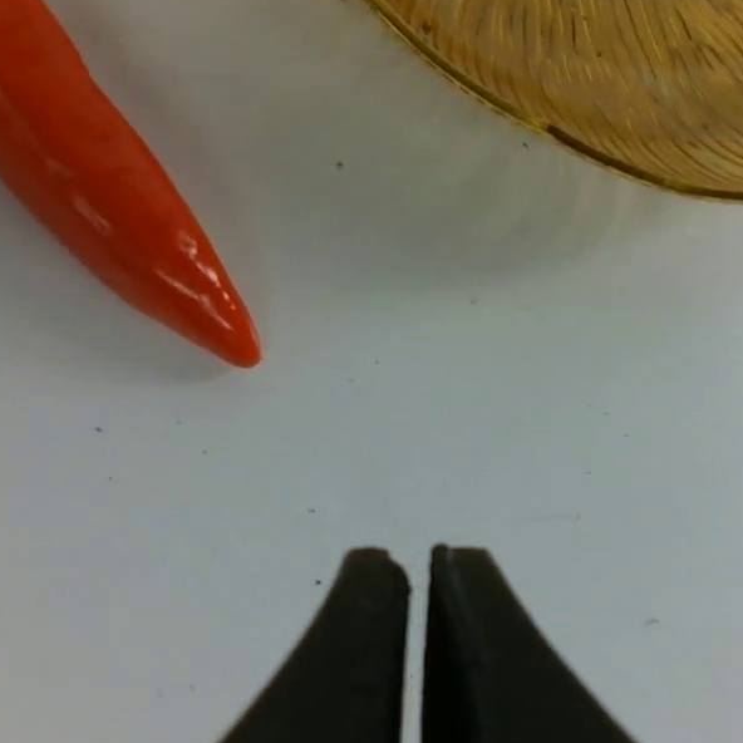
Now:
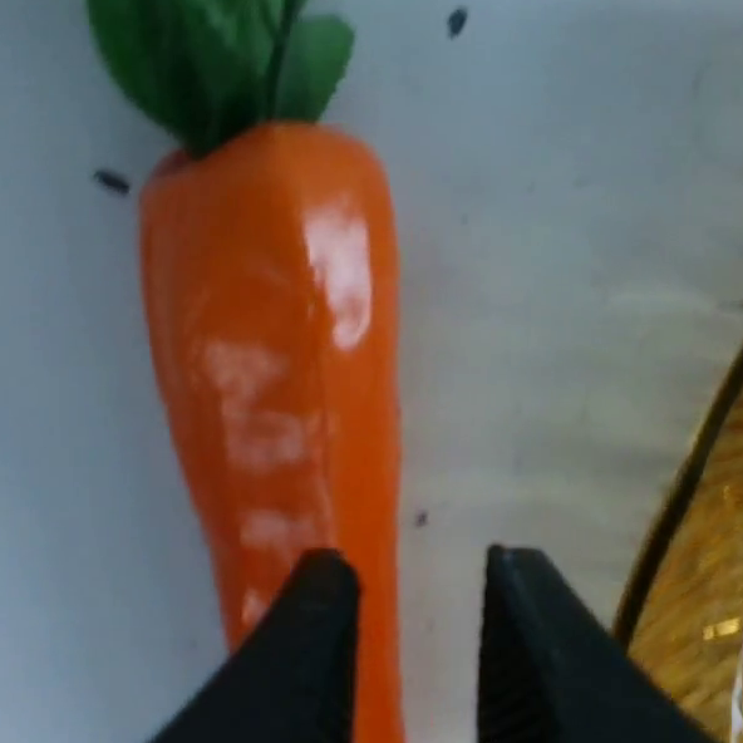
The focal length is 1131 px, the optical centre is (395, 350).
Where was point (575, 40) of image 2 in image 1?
out of view
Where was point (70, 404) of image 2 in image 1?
out of view
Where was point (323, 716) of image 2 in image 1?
on the gripper
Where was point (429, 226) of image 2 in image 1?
out of view
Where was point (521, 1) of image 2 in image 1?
out of view
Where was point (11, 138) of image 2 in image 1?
out of view
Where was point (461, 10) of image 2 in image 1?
out of view
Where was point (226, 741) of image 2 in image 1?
on the gripper
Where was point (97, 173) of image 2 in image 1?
out of view
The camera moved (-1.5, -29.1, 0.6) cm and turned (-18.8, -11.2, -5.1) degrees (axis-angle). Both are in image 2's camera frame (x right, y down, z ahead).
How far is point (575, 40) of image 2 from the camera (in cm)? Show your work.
In image 1: out of view, so can't triangulate
Depth ~ 20.1 cm
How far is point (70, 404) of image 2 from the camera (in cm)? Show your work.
In image 1: out of view, so can't triangulate
Depth ~ 19.6 cm
